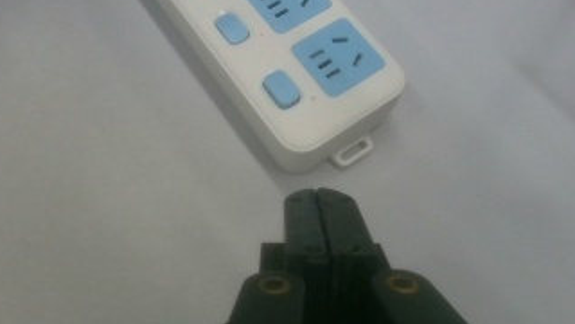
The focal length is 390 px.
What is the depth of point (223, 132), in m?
0.206
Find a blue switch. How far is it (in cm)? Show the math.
Pixel: (283, 90)
Endpoints: (270, 73), (294, 105)
Size in the image = √((294 - 270)² + (105 - 73)²) = 40 px
Physical size ≈ 1.9 cm
Depth = focal length × physical size / size in the image = 390 × 1.9 / 40 = 18.5 cm
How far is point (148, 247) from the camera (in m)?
0.186
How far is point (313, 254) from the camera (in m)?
0.082
